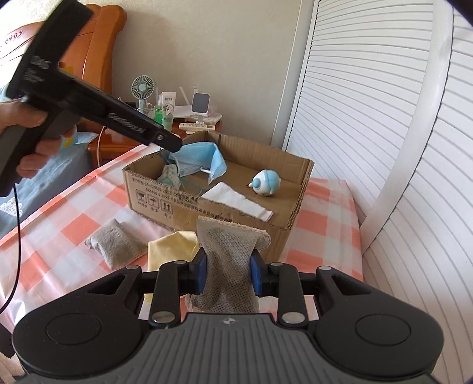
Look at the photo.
Take the yellow cloth seen at 179,245 as the reference point: in the frame, is the blue-and-white toy up or down from it?
Up.
in this photo, which way does the blue-and-white toy have to slide to end up at the yellow cloth seen at 179,245: right or left?
Left.
Versus the blue face mask, is the blue-and-white toy further right or further left in the image?
Right.
I need the blue-and-white toy at the box seen at 173,208. Do I move it left or right in the picture?
Left.
